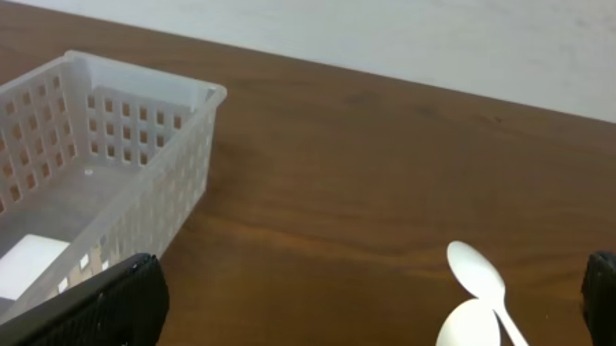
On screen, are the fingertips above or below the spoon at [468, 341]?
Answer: above
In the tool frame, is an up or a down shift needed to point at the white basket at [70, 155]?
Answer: down
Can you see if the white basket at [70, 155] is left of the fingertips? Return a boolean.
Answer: true
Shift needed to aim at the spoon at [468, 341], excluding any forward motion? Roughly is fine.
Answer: right 6 cm, down 17 cm
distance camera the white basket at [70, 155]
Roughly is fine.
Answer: 35 cm
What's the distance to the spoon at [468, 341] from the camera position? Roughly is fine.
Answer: 28 cm
